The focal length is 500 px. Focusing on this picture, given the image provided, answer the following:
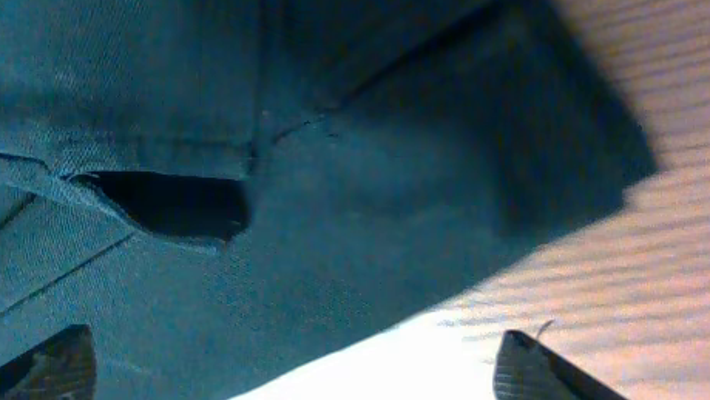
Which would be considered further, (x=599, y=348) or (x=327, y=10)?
(x=599, y=348)

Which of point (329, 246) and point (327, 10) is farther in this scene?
point (329, 246)

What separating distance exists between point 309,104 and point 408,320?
2.88 inches

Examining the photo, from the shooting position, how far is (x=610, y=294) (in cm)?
15.2

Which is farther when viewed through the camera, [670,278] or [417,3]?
[670,278]

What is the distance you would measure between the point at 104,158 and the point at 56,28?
3.5 centimetres

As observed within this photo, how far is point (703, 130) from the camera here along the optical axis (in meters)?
0.134

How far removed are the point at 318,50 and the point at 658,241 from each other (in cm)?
10.6

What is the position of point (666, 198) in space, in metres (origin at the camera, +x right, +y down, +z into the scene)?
(0.081, -0.001, 0.141)

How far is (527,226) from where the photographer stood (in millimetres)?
142

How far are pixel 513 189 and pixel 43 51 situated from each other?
0.127 metres

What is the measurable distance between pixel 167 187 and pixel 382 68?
6.4 cm

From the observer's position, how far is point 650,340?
6.25 inches

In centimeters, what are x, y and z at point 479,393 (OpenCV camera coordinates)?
(3.9, 6.1, 16.6)

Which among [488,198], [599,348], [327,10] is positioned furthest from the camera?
[599,348]

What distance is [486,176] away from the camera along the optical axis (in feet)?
0.441

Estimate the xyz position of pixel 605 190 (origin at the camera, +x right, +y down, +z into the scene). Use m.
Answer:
(0.065, -0.003, 0.139)

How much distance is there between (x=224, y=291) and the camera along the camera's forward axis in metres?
0.149

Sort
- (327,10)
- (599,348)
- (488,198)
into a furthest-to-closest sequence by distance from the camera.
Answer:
(599,348) > (488,198) > (327,10)

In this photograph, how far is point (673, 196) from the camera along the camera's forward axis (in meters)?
0.141

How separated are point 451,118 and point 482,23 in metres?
0.023

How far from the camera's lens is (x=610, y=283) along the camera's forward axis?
0.151m

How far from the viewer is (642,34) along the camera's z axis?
0.408ft
